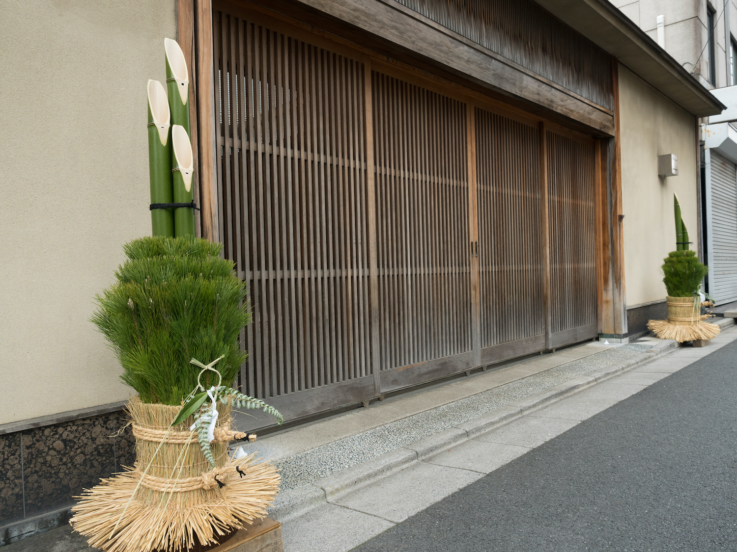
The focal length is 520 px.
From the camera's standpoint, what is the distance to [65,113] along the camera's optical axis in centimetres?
296

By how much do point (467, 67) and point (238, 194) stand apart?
323 cm

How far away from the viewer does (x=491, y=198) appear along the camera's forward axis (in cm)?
680

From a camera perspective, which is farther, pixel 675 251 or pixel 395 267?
pixel 675 251

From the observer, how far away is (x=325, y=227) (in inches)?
184

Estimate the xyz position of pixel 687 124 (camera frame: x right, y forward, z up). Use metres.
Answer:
(7.23, 11.86, 3.44)

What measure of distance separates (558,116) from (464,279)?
124 inches

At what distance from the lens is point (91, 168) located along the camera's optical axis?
305 centimetres

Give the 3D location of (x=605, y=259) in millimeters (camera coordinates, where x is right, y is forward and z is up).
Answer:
(4106, 9047, 289)

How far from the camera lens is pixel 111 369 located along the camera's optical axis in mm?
3100

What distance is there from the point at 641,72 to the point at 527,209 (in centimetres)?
433

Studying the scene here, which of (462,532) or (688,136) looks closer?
(462,532)

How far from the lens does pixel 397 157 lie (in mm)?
5445

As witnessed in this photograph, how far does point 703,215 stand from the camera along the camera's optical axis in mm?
13359

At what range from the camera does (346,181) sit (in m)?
4.86

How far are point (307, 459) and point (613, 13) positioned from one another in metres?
7.37

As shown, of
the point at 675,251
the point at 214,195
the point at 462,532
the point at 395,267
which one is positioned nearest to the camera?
the point at 462,532

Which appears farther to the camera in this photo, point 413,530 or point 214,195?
point 214,195

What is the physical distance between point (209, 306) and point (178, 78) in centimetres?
111

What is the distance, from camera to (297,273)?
4418mm

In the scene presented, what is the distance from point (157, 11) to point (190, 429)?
271 cm

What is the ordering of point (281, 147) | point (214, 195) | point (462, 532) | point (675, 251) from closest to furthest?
1. point (462, 532)
2. point (214, 195)
3. point (281, 147)
4. point (675, 251)

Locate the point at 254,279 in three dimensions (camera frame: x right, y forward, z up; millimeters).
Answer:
(-893, 4082, -27)
